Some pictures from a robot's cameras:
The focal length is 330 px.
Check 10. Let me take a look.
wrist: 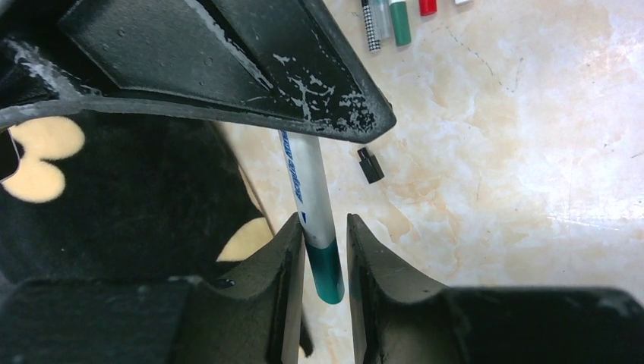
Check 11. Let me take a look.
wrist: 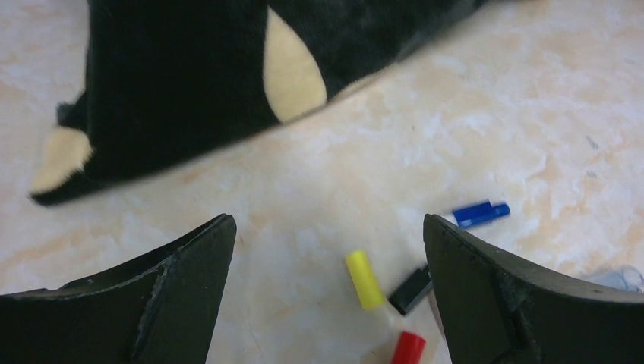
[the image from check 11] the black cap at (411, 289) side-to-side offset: 4.4 centimeters to the right
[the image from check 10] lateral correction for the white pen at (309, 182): 0.6 centimeters to the left
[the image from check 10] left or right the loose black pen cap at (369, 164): right
